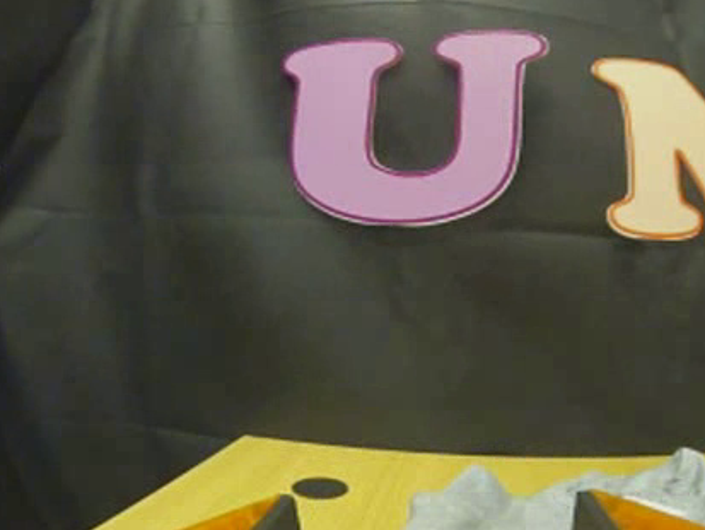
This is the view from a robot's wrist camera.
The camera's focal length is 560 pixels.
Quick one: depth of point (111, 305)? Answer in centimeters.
61
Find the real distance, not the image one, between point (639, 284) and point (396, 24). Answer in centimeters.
42
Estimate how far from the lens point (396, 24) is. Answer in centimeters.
57
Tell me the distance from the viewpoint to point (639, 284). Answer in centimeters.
52
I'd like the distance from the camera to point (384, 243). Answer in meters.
0.56
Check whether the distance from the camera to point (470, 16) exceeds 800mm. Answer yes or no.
no
